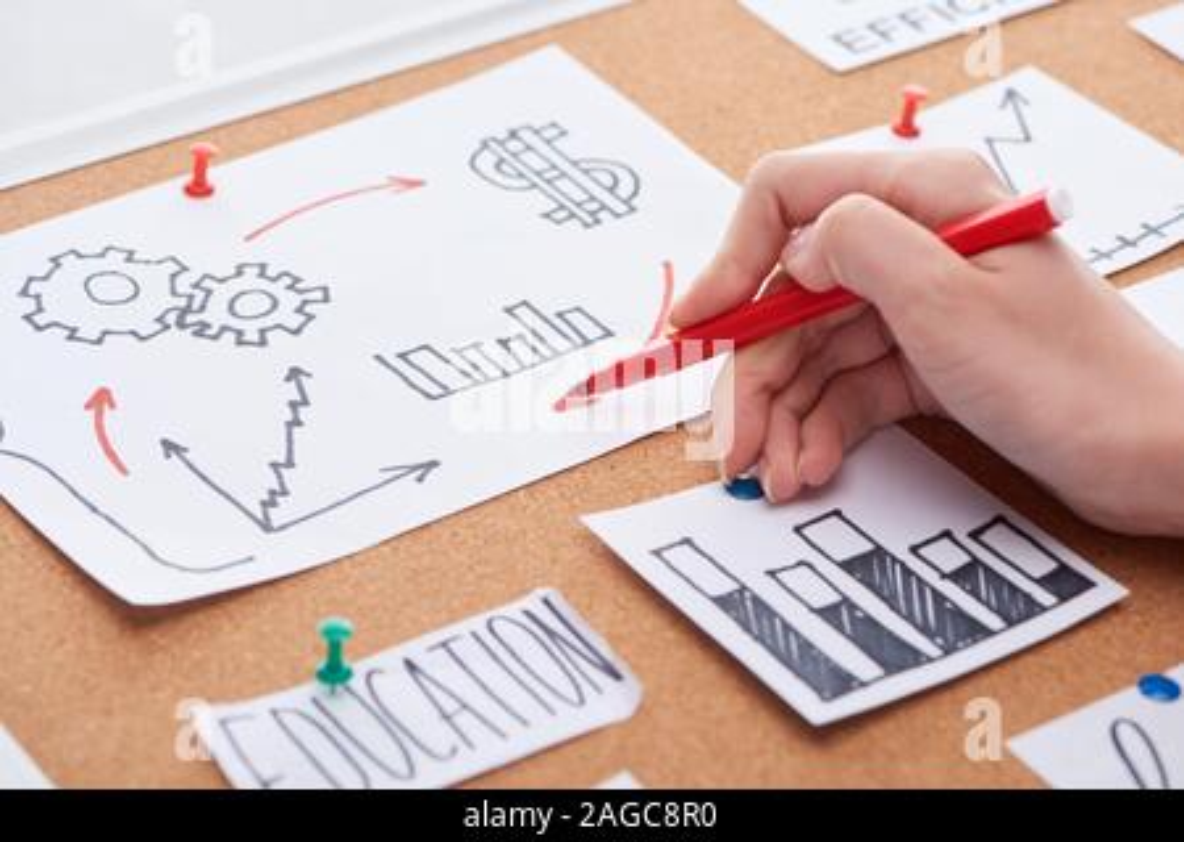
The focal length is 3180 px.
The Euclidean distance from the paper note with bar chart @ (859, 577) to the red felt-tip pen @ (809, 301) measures 3.0 in.
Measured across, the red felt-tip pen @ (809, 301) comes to 0.4 in.
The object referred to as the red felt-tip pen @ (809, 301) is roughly 5.6 in long.
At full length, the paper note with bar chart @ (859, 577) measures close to 5.3 in.
